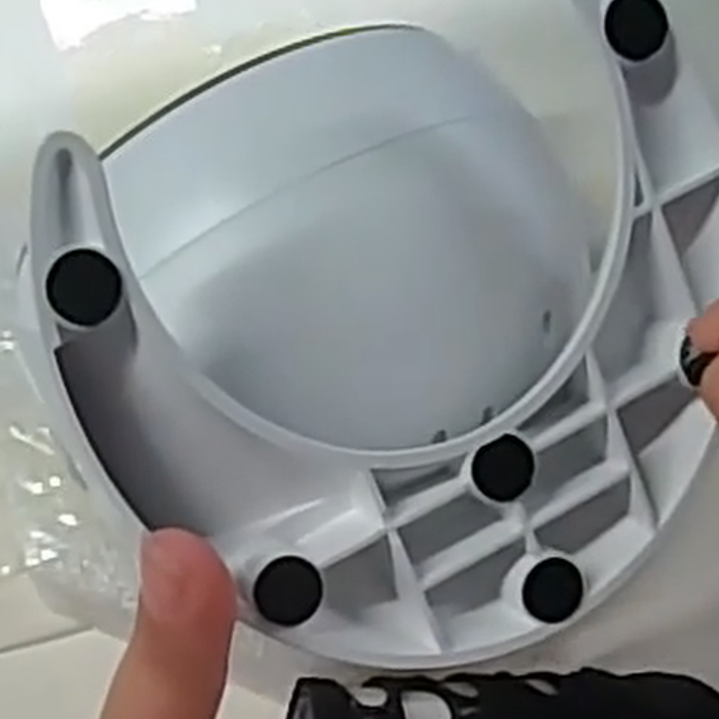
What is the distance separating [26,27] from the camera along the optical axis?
369mm

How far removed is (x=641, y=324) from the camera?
0.710ft

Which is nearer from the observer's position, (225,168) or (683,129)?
(683,129)

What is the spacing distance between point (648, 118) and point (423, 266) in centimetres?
4.4

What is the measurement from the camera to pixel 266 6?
0.380 metres

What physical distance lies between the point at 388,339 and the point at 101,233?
0.055 m

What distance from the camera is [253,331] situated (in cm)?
20.4

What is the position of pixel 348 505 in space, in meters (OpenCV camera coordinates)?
(-0.002, 0.024, 0.199)

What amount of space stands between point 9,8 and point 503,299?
0.761 feet

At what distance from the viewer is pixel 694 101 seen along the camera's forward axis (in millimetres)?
206

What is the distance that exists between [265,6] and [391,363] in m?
0.210

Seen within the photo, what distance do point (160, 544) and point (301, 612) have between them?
1.14 inches

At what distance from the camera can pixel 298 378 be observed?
0.666 feet

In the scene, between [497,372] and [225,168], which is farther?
[225,168]

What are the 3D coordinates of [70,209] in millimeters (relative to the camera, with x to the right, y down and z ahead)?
(-42, -22, 172)

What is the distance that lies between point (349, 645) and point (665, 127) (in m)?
0.100

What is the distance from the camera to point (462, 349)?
20.7 cm

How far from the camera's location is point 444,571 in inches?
7.78

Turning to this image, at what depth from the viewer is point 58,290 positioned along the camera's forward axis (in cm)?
17.0

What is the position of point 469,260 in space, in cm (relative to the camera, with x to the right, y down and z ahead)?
(1.8, -1.7, 20.8)
